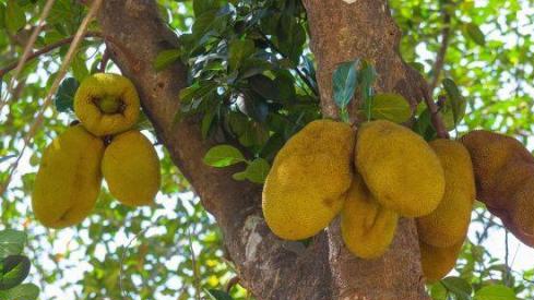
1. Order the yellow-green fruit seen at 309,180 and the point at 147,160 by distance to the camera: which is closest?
the yellow-green fruit seen at 309,180
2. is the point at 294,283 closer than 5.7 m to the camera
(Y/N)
Y
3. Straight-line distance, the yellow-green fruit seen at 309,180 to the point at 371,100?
0.36 m
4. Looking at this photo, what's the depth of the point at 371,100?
3.77 m
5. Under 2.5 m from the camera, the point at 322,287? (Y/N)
N
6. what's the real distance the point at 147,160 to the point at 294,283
0.83 m
